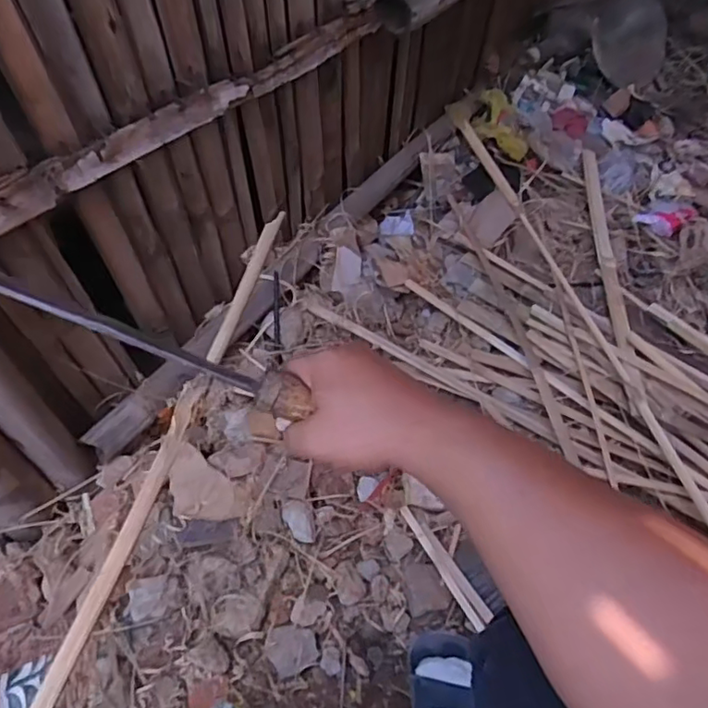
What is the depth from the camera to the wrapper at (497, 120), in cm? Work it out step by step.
Edge pixels: (482, 92), (520, 161)
Real span across the view ≈ 14.7 cm
Apparent span = sqrt((520 - 482)^2 + (161 - 92)^2) = 79 px
Focal length ≈ 600 px
Depth = focal length * real span / apparent span = 600 * 14.7 / 79 = 111.6 cm
